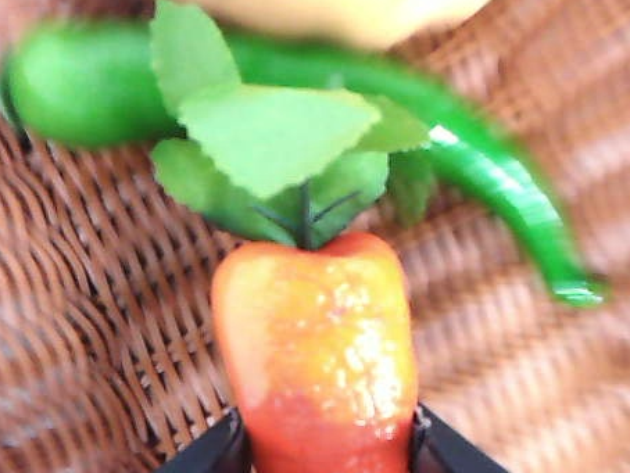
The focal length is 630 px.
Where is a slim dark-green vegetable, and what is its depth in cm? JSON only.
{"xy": [347, 71], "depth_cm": 16.3}
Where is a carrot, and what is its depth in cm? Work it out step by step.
Position in the image: (321, 391)
Opposite edges: (252, 445), (411, 425)
Apparent size = sqrt((411 - 252)**2 + (445 - 425)**2) = 160 px
Actual size ~ 3.0 cm
Depth = focal length * actual size / apparent size = 630 * 3.0 / 160 = 11.8 cm
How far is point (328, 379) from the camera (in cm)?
11.0
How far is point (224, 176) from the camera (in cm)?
12.7
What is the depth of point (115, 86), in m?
0.163
